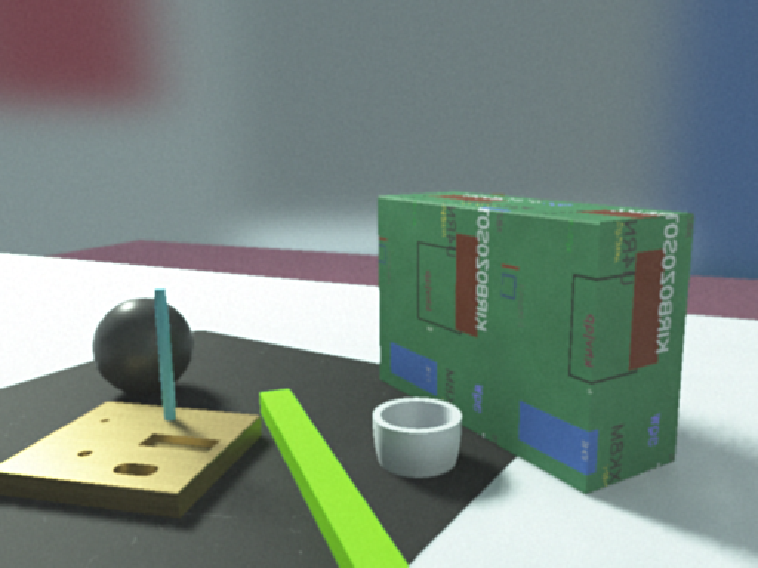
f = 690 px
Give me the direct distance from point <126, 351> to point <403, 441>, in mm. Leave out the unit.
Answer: 171
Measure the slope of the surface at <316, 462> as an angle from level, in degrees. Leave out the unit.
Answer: 0
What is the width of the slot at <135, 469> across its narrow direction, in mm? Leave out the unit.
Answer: 10
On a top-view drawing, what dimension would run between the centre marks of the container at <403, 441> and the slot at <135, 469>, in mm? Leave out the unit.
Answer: 123
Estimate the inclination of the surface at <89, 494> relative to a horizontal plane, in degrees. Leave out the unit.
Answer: 90
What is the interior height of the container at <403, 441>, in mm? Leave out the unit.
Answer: 19
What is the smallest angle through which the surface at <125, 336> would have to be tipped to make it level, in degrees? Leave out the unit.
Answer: 63
